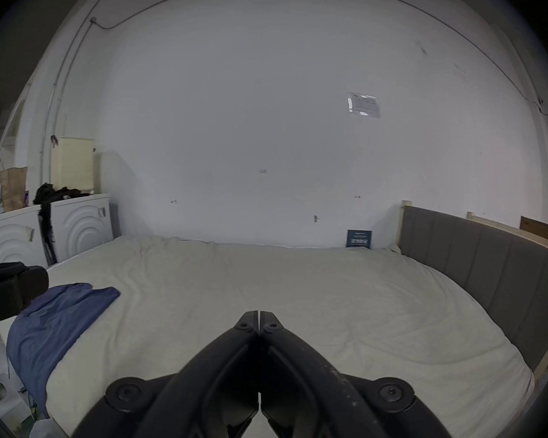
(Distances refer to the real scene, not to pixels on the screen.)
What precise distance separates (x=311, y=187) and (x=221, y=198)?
0.57 meters

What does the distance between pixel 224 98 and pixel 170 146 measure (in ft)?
1.64

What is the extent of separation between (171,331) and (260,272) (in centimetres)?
44.2

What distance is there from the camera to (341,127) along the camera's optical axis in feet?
3.54

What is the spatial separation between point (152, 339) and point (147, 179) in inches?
49.23

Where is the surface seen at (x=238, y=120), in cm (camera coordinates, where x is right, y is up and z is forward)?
(-22.2, 63.9, 110.9)

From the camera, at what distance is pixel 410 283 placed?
0.62m

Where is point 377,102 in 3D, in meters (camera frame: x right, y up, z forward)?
(0.710, 0.803, 1.026)

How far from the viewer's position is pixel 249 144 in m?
1.13

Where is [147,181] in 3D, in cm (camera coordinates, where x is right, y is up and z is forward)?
(-95.0, 29.9, 120.9)

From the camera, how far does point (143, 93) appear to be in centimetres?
108.7

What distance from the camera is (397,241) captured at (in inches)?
42.48

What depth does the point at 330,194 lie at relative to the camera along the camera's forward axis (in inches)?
45.34

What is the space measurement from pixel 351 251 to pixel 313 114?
2.859 feet

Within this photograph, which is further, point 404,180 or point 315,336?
point 404,180

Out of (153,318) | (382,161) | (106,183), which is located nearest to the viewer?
(153,318)

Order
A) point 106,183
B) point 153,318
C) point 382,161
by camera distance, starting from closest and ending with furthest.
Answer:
point 153,318 → point 382,161 → point 106,183

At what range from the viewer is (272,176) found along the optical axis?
3.797ft

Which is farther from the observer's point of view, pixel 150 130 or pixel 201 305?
pixel 150 130

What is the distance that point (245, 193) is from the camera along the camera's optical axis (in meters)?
1.18

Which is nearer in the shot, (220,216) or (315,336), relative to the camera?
(315,336)

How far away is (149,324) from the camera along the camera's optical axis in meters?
0.38

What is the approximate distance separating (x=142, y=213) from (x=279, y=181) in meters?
1.08
